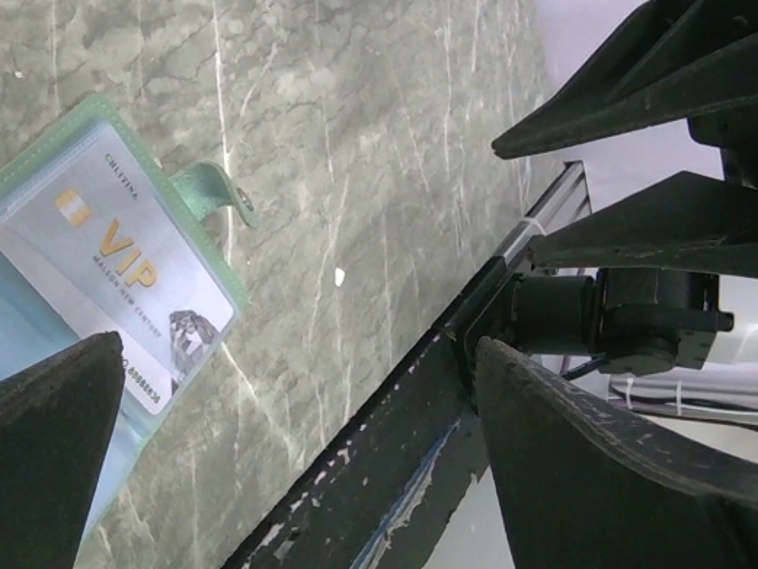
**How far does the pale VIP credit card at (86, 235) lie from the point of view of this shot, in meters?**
It's 0.20 meters away.

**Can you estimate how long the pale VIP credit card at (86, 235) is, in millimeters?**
I'd guess 88 millimeters.

